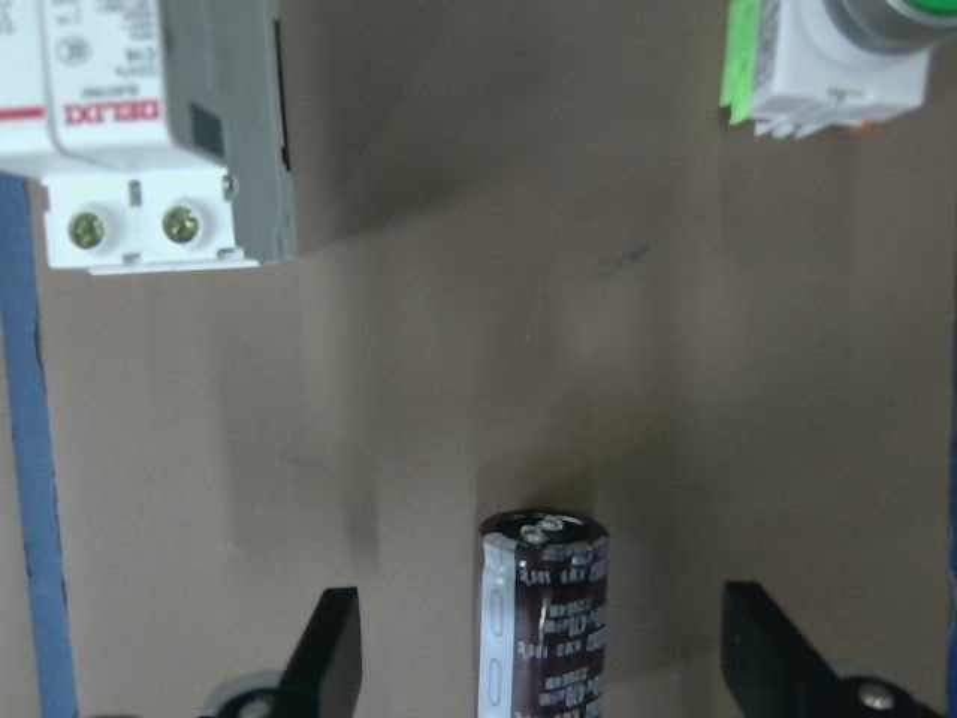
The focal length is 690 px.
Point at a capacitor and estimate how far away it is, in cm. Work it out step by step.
Position in the image: (543, 557)
Endpoints: (480, 613), (604, 615)
Span in pixels = √((604 - 480)² + (615 - 613)²) = 124 px
Physical span ≈ 2.8 cm
Depth = focal length · physical span / span in pixels = 690 · 2.8 / 124 = 15.6 cm
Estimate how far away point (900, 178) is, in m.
0.169
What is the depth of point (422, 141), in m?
0.168
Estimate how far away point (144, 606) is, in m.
0.179
